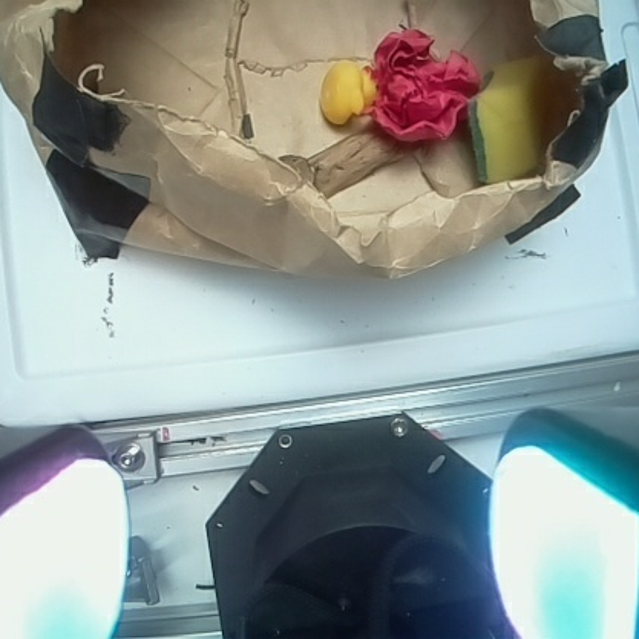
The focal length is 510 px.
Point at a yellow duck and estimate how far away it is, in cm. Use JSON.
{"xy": [347, 91], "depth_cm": 27.1}
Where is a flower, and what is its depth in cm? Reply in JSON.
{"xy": [425, 83], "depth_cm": 25.6}
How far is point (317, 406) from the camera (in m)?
0.279
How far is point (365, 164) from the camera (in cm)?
28.2
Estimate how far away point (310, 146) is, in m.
0.288
